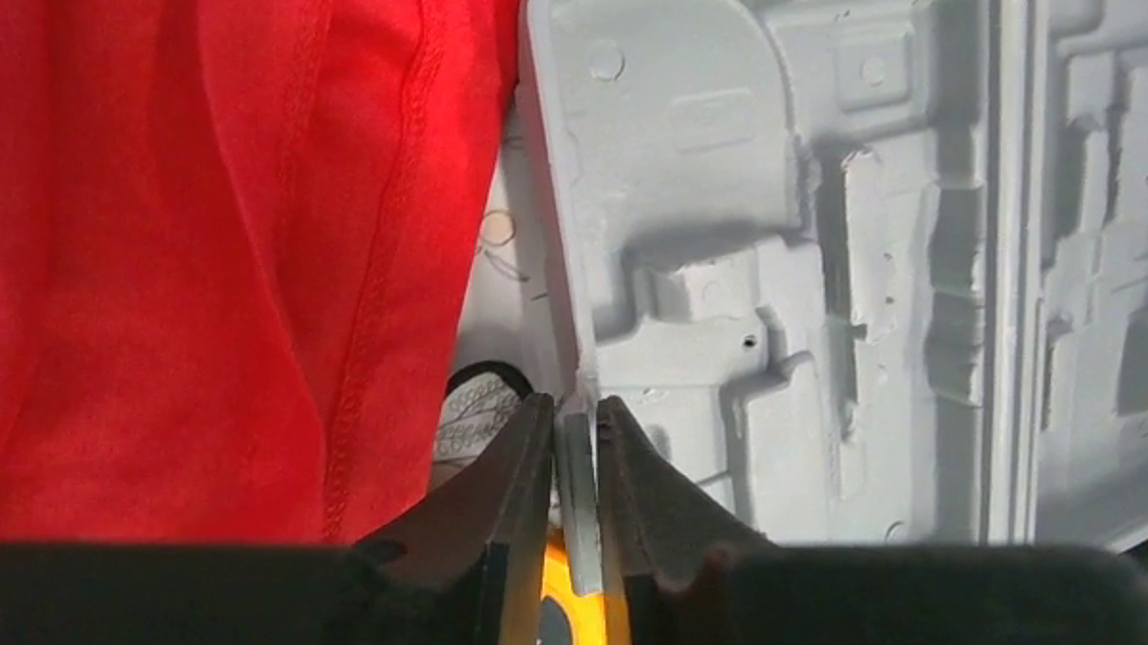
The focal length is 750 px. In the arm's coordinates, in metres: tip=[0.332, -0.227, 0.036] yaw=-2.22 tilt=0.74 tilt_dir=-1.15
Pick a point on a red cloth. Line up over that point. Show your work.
Red cloth: at (243, 86)
Where the gripper would land: (570, 409)
Offset right in the picture ≈ -0.055 m
Offset up in the picture ≈ 0.060 m
Picture right, in the arm's axes = (cos(yaw), sin(yaw)) = (cos(-2.22), sin(-2.22)) = (-0.605, -0.797)
Picture up, in the arm's axes = (-sin(yaw), cos(yaw)) = (0.797, -0.605)
Move = offset right × picture right + offset up × picture up = -0.055 × (-0.605, -0.797) + 0.060 × (0.797, -0.605) = (0.081, 0.008) m
Goal = tip + move = (0.332, -0.227) + (0.081, 0.008) = (0.413, -0.219) m
Length of the move = √(0.081² + 0.008²) = 0.081 m
Already lined up (within 0.02 m)? 0.081 ≥ 0.02, so no
